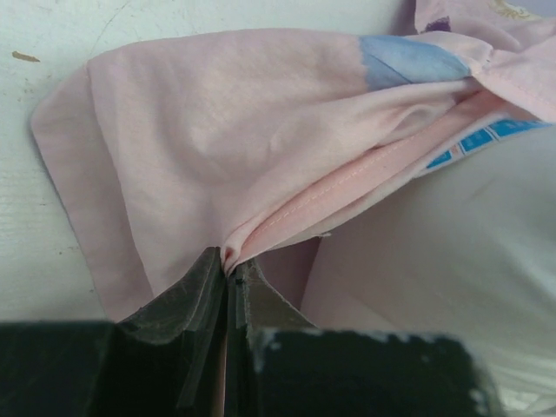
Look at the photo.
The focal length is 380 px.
Give me the range from the camera to the surface at (1, 232).
A: 9.0 cm
B: 16.8 cm
B
Measure how far the surface at (1, 232) and the surface at (4, 176) are from each other.
A: 1.6 cm
B: 4.8 cm
C: 2.7 cm
D: 8.6 cm
C
Ranking the surface at (239, 22) and the surface at (205, 150) by distance from the camera, which comes out farther?
A: the surface at (239, 22)
B: the surface at (205, 150)
A
how far away is the surface at (82, 37) from the surface at (239, 22)
A: 65.9 cm
B: 13.7 cm
C: 144.4 cm
D: 30.1 cm
B
What's the camera's distance to the surface at (363, 156)?
A: 14.5 cm
B: 6.0 cm
C: 9.3 cm
D: 3.9 cm
A
